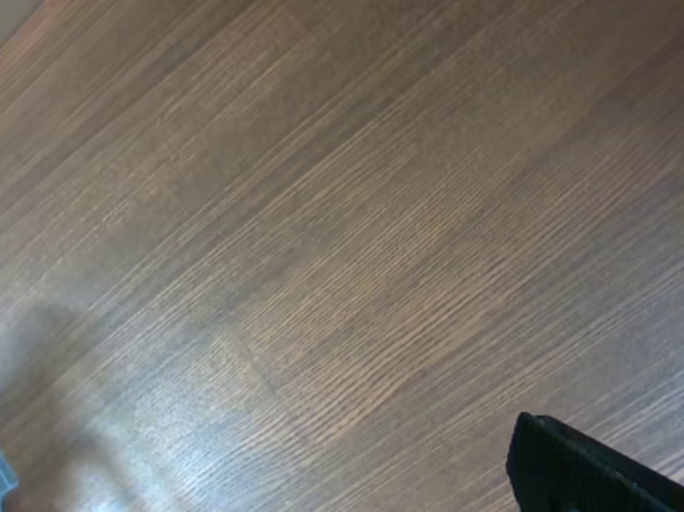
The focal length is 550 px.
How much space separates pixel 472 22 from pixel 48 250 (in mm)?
331

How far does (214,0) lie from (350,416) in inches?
11.70

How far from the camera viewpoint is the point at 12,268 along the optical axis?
0.384 meters

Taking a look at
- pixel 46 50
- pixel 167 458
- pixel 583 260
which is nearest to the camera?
pixel 583 260

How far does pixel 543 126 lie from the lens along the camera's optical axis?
34.5cm

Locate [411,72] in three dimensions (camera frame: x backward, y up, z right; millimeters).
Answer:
(-355, 117, 43)

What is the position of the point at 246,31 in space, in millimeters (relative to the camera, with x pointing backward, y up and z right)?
(-371, 156, -66)

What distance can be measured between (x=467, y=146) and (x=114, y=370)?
0.278 metres

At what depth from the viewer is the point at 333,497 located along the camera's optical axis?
0.348 meters

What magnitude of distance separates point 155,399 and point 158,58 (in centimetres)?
24.2

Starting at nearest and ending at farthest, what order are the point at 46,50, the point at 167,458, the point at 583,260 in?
the point at 583,260
the point at 167,458
the point at 46,50

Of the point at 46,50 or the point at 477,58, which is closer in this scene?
the point at 477,58

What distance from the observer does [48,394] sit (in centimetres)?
37.5

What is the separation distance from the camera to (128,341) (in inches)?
14.54

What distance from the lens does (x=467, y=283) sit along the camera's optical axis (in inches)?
13.58

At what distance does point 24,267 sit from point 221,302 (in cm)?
15.9

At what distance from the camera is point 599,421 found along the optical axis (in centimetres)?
33.3

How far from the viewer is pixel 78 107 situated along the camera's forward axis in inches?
15.12

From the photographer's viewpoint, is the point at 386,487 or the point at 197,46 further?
the point at 197,46

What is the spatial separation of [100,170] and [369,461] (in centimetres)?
27.0

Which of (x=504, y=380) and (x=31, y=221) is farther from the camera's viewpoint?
(x=31, y=221)

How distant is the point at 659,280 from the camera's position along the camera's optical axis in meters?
0.333

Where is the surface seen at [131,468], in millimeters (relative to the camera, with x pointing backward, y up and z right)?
(-364, -146, -144)
